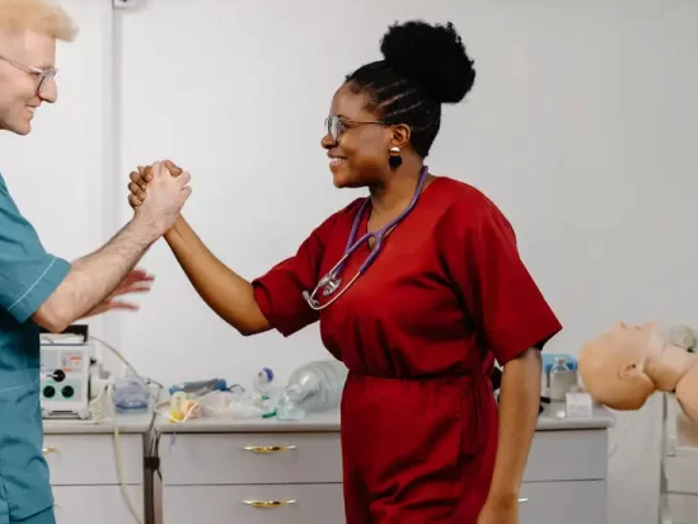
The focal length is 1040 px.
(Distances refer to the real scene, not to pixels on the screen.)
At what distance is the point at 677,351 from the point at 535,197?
0.82 m

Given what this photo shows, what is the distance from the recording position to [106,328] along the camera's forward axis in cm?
311

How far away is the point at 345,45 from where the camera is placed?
3.16 m

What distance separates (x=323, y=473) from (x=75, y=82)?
53.6 inches

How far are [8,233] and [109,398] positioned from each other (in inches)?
54.5

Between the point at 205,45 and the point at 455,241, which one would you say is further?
the point at 205,45

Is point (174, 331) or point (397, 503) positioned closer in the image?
point (397, 503)

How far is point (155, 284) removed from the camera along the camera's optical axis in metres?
3.14

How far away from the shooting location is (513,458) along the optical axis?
5.79ft

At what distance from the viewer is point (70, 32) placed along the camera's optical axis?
172 cm

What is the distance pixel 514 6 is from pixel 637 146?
1.87 feet

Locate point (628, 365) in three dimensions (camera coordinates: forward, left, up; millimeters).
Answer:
(2539, -672, -249)

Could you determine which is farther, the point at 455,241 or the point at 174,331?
the point at 174,331

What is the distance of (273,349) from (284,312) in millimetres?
1143

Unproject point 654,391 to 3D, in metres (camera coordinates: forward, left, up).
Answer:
(2.56, -0.74, -0.31)

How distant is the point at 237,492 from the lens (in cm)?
269

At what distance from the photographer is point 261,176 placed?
3.16 m

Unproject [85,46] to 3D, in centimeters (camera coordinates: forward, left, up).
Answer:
(307, 78, 64)

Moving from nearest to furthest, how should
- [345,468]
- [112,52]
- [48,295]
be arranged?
[48,295] → [345,468] → [112,52]

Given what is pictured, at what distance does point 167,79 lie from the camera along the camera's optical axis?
3124 millimetres

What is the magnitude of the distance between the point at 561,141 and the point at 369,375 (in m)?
1.58

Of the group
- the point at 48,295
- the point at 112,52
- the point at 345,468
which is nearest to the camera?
the point at 48,295

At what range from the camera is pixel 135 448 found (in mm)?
2685
